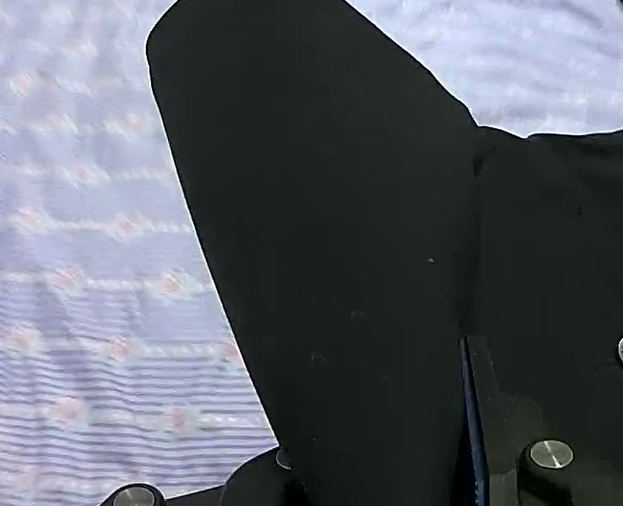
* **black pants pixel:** column 325, row 180
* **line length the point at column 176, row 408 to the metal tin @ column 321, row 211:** not in the image
